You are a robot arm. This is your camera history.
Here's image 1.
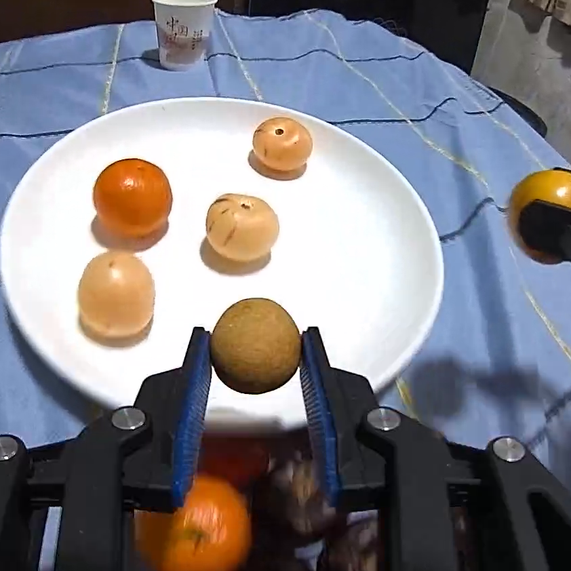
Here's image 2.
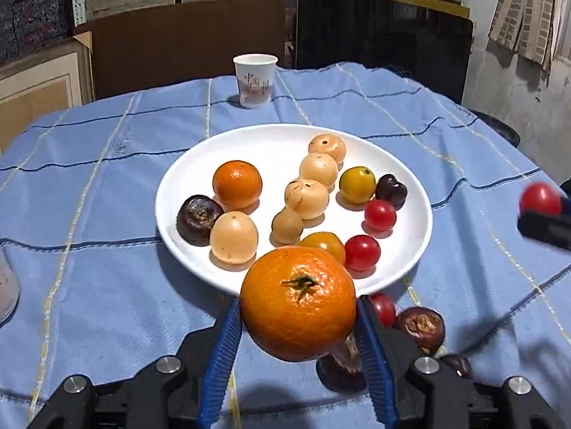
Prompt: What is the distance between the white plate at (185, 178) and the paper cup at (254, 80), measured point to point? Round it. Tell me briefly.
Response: Roughly 0.25 m in a straight line.

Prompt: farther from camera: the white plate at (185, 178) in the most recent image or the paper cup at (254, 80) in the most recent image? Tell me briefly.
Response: The paper cup is further.

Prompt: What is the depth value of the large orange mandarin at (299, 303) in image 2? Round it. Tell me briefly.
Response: Roughly 0.10 m from the viewpoint.

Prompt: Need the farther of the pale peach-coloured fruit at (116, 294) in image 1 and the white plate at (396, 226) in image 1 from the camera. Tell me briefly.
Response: I think the white plate.

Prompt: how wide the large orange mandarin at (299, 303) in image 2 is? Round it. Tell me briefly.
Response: I'd put it at 0.04 m.

